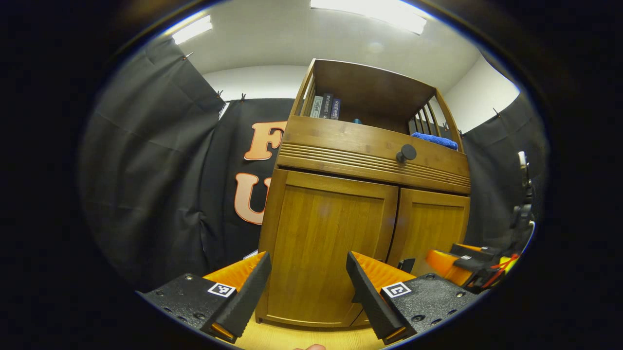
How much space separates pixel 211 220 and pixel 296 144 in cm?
83.3

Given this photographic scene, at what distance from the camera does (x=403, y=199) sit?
0.291 metres

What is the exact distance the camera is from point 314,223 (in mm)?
295

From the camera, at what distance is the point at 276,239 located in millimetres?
286

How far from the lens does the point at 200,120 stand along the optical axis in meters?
0.807

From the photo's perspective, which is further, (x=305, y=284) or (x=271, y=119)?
(x=271, y=119)

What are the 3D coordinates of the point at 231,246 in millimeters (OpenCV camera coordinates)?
(-517, 516, 845)

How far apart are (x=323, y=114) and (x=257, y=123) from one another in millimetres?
609

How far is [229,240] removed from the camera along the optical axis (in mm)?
849

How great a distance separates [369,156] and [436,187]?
0.199 m

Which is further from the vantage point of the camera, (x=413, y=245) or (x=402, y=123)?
(x=402, y=123)

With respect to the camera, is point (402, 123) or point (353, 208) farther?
point (402, 123)

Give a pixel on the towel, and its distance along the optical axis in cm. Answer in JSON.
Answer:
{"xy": [434, 140], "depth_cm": 35.3}

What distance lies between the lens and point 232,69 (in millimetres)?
1605

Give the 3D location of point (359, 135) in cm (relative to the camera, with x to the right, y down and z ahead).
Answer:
(11.6, -11.3, 34.3)

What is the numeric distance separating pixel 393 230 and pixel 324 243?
153 mm

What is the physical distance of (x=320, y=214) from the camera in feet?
0.979

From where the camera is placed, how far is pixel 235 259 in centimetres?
83.5
